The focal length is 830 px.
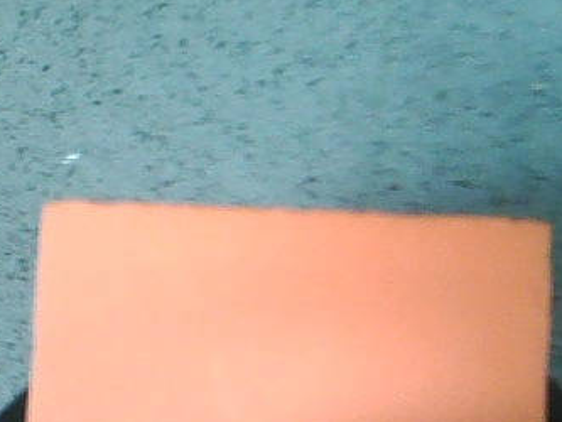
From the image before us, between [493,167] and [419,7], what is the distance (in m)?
0.054

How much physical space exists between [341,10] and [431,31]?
2.8 cm

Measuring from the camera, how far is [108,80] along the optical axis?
263 millimetres

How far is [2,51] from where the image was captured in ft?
0.898

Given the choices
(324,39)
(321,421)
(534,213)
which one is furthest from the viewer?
(324,39)

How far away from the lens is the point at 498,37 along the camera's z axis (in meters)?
0.239

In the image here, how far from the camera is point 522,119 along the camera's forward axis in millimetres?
232

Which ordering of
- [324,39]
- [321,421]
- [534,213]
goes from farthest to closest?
[324,39]
[534,213]
[321,421]

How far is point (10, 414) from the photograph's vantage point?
94mm

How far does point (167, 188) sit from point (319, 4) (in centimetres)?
7.3

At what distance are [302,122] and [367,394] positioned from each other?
6.53 inches

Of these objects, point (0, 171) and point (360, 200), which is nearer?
point (360, 200)

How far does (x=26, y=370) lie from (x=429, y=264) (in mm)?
188

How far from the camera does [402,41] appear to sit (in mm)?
245

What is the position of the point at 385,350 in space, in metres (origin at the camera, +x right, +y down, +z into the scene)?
(0.011, 0.014, 0.087)

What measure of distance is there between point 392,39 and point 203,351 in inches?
6.94

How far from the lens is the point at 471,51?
240mm

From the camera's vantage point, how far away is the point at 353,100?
0.801ft

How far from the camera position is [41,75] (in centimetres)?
26.9

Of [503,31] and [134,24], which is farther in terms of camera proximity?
[134,24]

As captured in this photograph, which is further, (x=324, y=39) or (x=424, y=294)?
(x=324, y=39)

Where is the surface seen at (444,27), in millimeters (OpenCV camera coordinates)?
(48, -54, 243)

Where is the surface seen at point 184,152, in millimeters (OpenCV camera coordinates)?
(-29, -18, 252)
